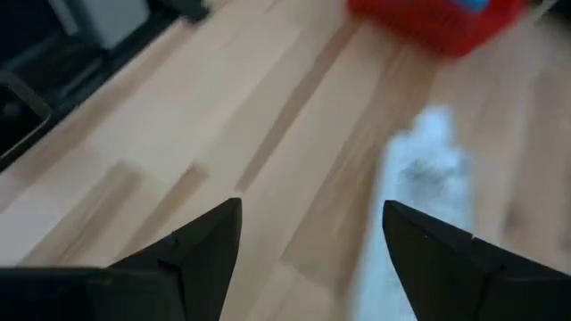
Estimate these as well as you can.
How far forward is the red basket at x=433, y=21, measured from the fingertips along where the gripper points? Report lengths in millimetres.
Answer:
191
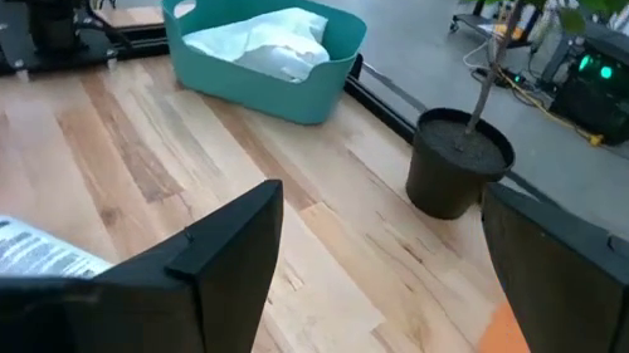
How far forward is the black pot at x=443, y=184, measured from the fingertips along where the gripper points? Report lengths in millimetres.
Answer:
319
